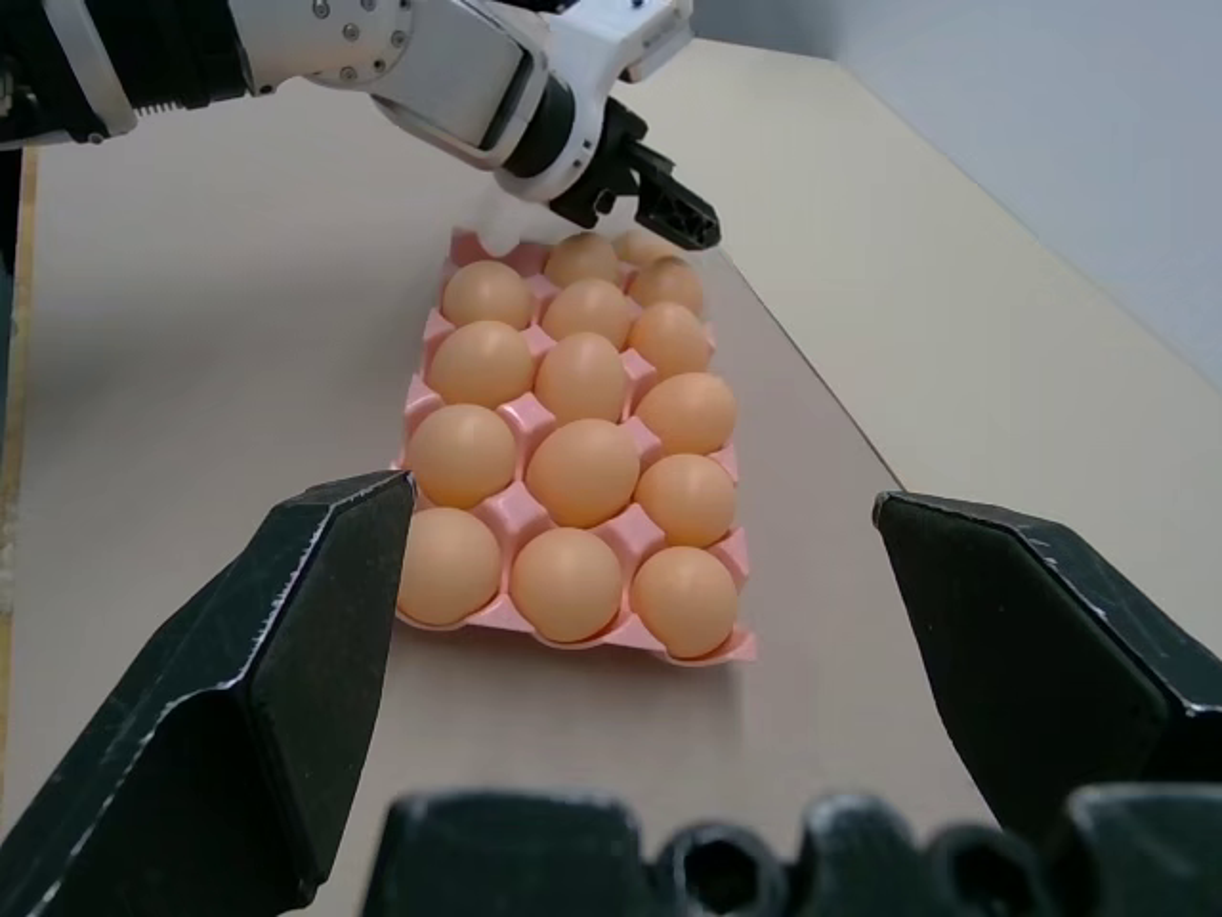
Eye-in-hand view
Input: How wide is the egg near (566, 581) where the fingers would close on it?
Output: Maybe 3.7 centimetres.
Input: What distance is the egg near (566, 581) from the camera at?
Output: I'd estimate 24.9 centimetres.
